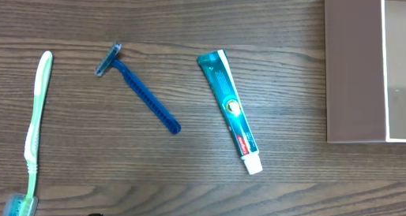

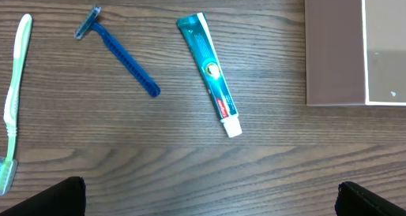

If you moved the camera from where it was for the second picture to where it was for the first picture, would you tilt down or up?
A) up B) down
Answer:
A) up
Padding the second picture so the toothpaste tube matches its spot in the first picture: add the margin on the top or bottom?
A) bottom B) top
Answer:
B) top
